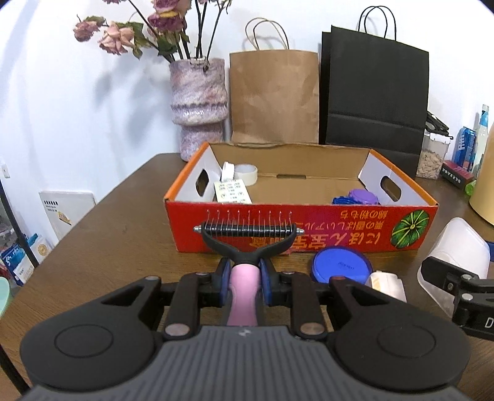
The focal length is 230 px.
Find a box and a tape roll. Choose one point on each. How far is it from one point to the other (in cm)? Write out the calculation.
Box: pixel (301, 179), depth ~ 43.8 cm
Tape roll: pixel (246, 173), depth ~ 40.1 cm
Offset in the image plane ~ 10.7 cm
Depth offset = 43.8 - 40.1 = 3.7 cm
Total distance = sqrt(offset in the image plane**2 + depth offset**2) = sqrt(10.7**2 + 3.7**2) = 11.3 cm
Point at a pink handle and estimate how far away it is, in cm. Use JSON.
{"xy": [246, 276], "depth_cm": 11.9}
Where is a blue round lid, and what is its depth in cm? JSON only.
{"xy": [335, 261], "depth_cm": 22.4}
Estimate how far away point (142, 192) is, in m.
0.40
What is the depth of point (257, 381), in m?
0.04
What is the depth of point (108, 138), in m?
0.63
